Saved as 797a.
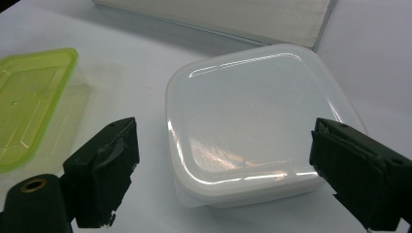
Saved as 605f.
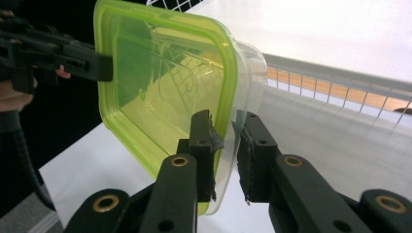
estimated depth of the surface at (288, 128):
0.372 m
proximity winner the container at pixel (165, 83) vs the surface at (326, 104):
the container at pixel (165, 83)
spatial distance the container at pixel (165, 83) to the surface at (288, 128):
0.271 m
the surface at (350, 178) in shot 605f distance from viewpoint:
0.289 m
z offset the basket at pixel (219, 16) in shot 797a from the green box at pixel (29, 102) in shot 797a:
0.082 m
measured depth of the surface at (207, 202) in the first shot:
0.131 m
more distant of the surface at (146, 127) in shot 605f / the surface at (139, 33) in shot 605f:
the surface at (146, 127) in shot 605f
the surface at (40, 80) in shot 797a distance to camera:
0.236 m
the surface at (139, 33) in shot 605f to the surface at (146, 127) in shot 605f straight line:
0.083 m
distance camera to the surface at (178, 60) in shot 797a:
0.288 m
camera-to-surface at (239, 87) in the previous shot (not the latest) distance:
0.163 m
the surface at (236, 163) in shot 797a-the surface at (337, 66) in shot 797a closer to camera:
the surface at (236, 163) in shot 797a
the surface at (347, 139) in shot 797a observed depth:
0.076 m
